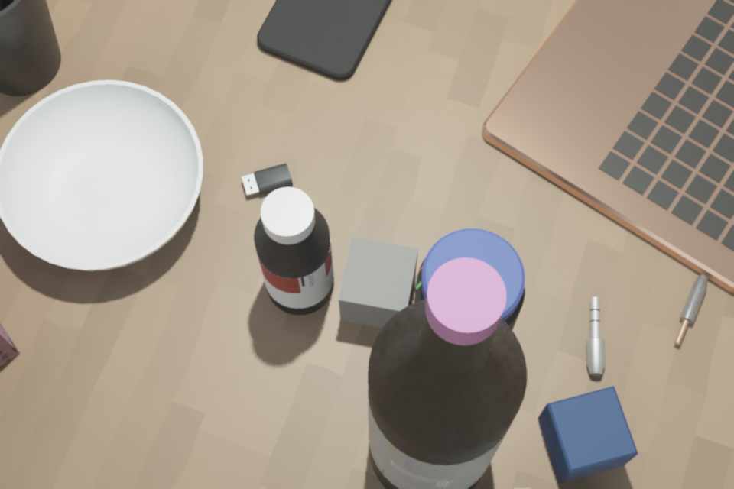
The span of the block @ (586, 434) from edge to edge is 5.2 centimetres.
Between the bowl @ (99, 175) and the block @ (586, 434), the one that lies farther from the camera is the bowl.
